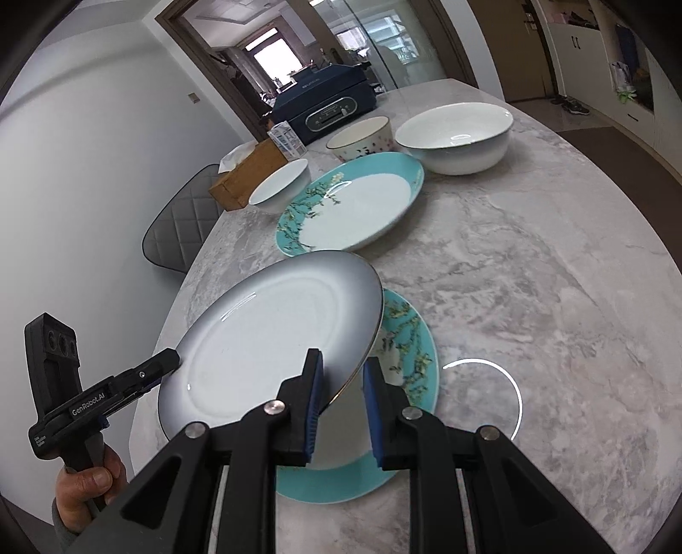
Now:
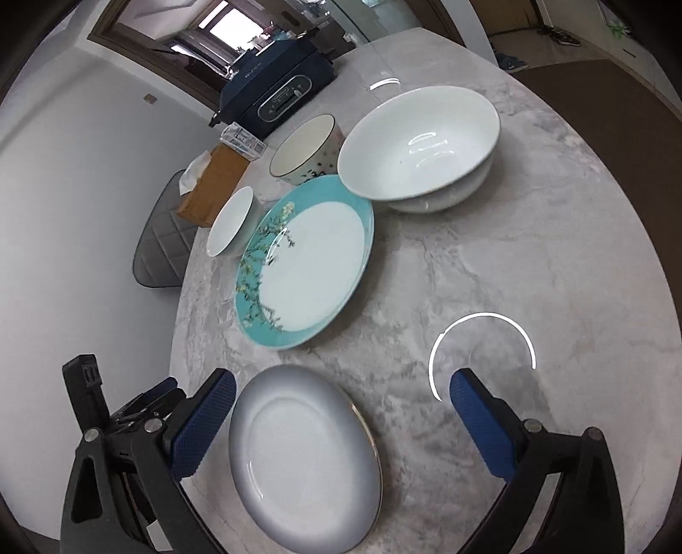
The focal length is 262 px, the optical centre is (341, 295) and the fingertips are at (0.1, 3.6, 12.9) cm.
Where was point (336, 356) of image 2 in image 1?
[382, 270]
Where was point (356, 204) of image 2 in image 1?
[403, 172]
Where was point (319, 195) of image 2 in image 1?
[368, 168]
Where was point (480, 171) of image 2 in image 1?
[500, 144]
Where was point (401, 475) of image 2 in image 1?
[459, 365]
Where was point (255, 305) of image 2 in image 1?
[295, 242]
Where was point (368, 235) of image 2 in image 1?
[415, 185]
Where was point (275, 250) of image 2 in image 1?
[319, 208]
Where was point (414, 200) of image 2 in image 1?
[457, 153]
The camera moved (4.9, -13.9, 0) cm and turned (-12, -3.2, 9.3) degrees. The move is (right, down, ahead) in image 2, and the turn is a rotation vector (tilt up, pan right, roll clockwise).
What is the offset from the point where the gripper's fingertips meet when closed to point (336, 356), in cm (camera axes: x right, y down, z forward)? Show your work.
Match in image 1: (382, 270)
Lens distortion: small
With the camera's turn undone = (382, 270) rotated by (12, 3.2, -9.3) degrees = (390, 204)
Disparity in y = 204 - 356 = -152 px
Pixels from centre = 204 - 295 = -91 px
Depth = (focal length * move down - pixels from centre * move ahead) / disparity = (262 * (-13.9) - (-91) * 0) / (-152) = (-3641.8 - 0) / (-152) = -3641.8 / (-152) = 24.0 cm
Right of the camera = (x - centre x) * depth / focal length = (336 - 341) * 24.0 / 262 = -0.5 cm
Down from the camera = (y - centre y) * depth / focal length = (356 - 295) * 24.0 / 262 = 5.6 cm
From the fingertips = (right, down, depth) - fingertips = (-0.5, 5.6, 24.0) - (0.1, 3.6, 12.9) = (-0.6, 2.0, 11.1) cm
Is that point where the fingertips would close? no
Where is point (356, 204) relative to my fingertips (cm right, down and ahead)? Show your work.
Match in image 1: (403, 172)
Lens distortion: too large to triangulate
Estimated depth ≈ 27.0 cm
Right of the camera ≈ 1.6 cm
Down from the camera ≈ -9.8 cm
From the fingertips = (right, down, depth) - fingertips = (1.6, -9.8, 27.0) - (0.1, 3.6, 12.9) = (1.5, -13.4, 14.1) cm
Is that point where the fingertips would close? no
